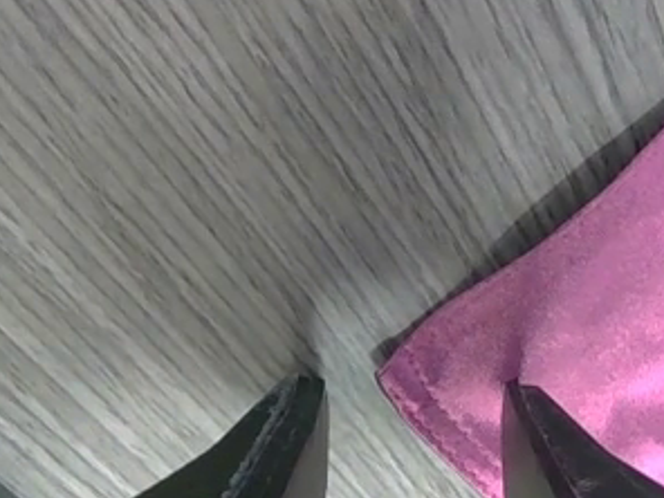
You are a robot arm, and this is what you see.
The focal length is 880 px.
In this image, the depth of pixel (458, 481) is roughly 16.6 cm.
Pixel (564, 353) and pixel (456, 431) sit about 2.4 cm from each other.
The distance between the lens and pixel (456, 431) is 15.8 cm.
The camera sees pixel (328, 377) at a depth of 15.1 cm.
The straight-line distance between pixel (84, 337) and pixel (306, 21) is 6.1 cm.
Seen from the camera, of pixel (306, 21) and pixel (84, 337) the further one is pixel (84, 337).
